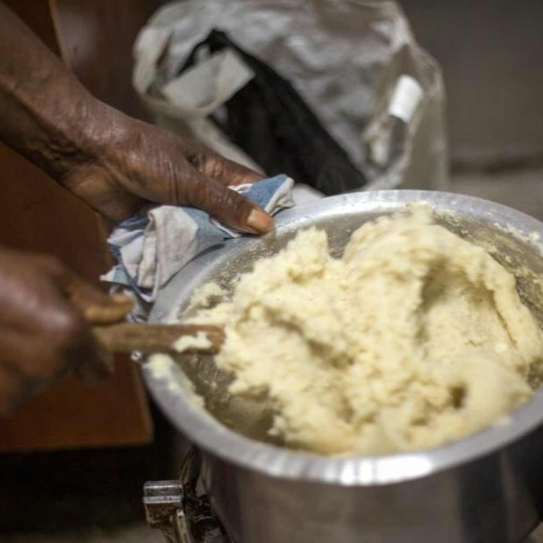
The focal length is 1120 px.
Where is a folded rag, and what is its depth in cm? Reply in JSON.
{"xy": [176, 240], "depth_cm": 92.8}
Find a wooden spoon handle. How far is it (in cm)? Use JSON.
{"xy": [156, 336], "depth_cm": 83.4}
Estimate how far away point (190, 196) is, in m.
0.966
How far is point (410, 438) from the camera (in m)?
0.795
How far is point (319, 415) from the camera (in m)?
0.828
